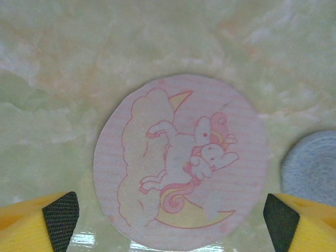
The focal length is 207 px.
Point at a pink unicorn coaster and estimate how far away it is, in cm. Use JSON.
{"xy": [181, 159], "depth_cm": 20.3}
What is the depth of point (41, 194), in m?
0.185
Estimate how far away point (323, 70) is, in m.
0.220
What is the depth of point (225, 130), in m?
0.208
